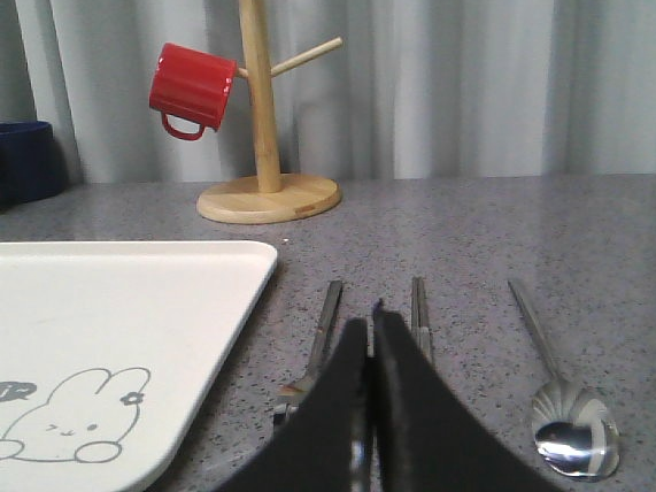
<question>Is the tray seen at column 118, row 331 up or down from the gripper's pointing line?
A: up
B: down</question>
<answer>B</answer>
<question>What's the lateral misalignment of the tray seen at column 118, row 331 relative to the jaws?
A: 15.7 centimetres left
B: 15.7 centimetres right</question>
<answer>A</answer>
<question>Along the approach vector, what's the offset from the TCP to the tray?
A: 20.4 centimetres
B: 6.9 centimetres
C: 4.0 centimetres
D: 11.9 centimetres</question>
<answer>A</answer>
